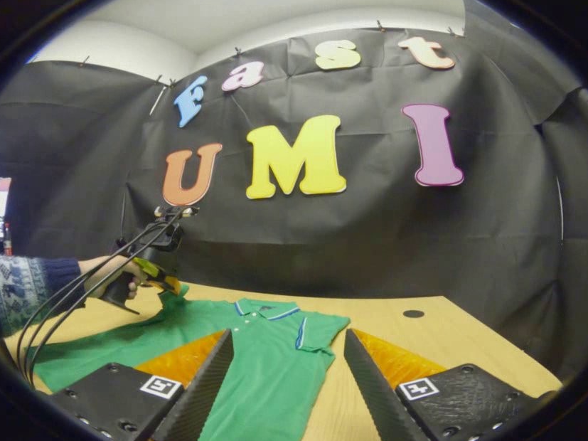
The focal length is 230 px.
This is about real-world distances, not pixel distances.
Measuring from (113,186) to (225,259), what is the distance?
73.6cm

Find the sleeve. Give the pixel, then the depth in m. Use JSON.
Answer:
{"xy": [175, 299], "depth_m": 0.474}

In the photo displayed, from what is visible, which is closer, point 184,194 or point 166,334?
point 166,334

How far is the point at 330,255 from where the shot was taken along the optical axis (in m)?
0.67

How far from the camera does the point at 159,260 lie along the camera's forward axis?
354 millimetres

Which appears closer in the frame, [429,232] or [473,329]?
[473,329]

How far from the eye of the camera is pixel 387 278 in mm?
626

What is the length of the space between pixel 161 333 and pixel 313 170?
0.66 meters

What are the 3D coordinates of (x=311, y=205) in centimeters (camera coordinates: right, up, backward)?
(5.2, 5.1, -69.6)

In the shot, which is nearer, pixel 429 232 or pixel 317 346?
pixel 317 346

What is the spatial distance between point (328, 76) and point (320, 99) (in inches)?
6.03

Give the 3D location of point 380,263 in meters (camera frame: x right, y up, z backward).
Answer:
(0.260, -0.143, -0.632)

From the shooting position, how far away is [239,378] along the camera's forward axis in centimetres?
24.7

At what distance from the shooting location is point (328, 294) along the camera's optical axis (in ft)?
2.23

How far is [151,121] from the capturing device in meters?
1.02

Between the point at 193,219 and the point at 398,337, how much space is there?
0.81 metres

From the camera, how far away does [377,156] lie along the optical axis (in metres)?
0.64

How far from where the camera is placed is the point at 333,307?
57.0 centimetres
